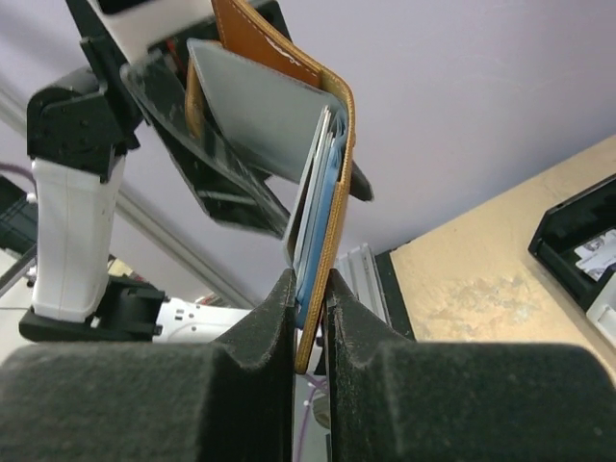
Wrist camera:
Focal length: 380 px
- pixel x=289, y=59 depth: 138 mm.
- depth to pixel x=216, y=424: 39 mm.
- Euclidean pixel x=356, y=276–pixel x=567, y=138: 437 mm.
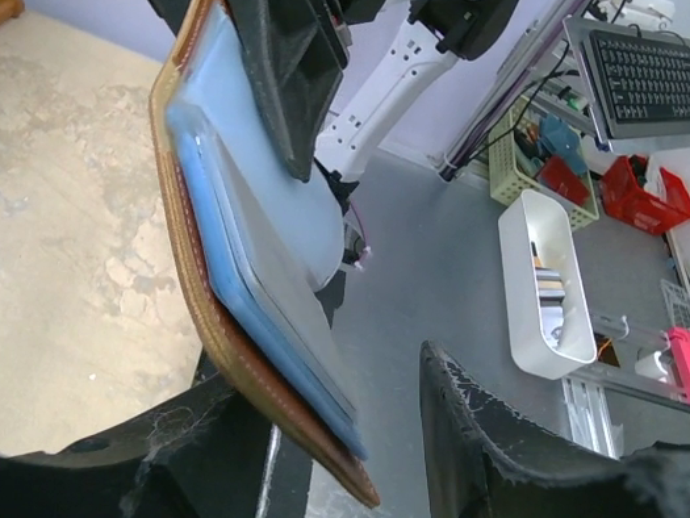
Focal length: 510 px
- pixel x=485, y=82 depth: 857 mm.
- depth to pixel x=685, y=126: 749 mm.
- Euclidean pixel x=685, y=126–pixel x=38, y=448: 930 mm.
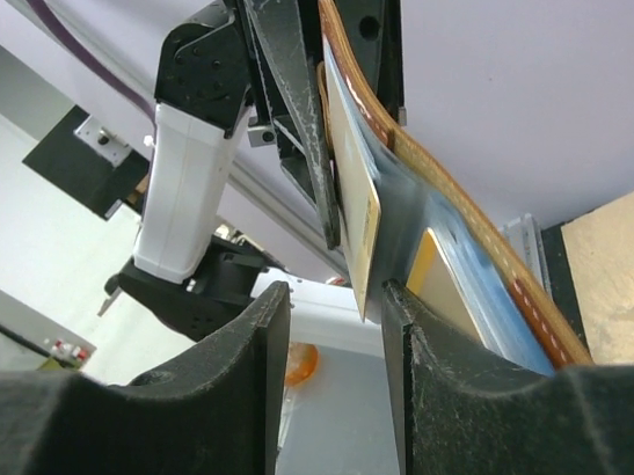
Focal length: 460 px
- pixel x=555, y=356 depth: 88 mm.
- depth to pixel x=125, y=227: 2803 mm.
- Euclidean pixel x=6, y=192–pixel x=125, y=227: 624 mm.
